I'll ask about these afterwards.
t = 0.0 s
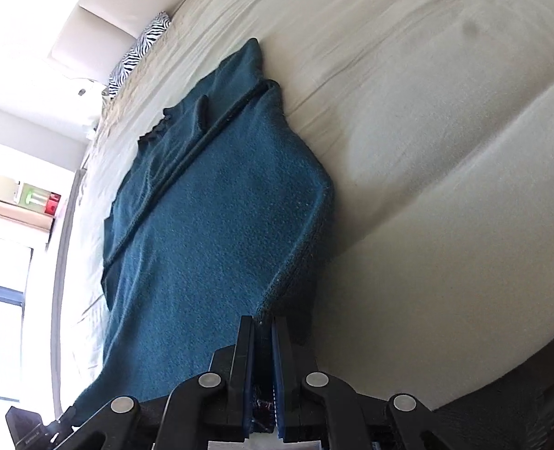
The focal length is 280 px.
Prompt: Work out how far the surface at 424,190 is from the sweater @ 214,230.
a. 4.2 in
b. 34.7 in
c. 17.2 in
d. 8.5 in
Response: d

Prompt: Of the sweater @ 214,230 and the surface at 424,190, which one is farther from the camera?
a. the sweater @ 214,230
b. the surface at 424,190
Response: a

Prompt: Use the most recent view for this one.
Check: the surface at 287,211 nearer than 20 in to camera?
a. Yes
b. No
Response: a

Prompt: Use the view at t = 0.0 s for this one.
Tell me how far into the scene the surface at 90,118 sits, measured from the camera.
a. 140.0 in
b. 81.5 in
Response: b

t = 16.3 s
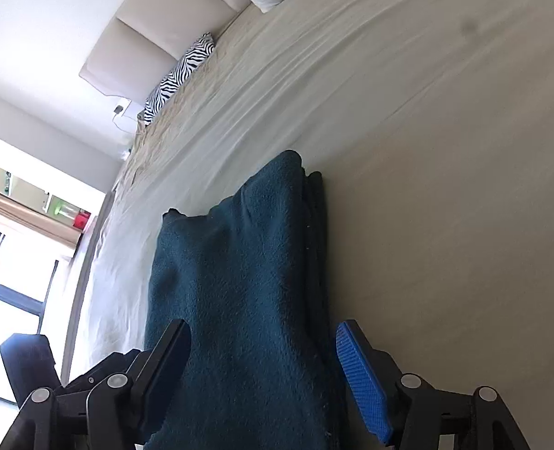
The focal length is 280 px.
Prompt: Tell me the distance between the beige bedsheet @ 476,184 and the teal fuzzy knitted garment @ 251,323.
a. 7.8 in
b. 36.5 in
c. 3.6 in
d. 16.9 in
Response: a

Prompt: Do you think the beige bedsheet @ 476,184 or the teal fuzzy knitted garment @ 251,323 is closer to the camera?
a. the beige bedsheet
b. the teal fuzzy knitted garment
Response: a

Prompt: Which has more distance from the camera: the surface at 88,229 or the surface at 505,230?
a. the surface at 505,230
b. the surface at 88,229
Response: b

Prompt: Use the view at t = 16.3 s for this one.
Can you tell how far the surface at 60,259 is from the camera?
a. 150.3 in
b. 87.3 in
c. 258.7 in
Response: b

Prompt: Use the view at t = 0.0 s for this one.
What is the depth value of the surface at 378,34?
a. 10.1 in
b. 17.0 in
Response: a

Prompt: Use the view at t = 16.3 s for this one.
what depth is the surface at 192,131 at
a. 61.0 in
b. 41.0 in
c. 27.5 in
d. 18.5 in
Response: c

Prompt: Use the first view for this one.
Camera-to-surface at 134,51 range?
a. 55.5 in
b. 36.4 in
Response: a

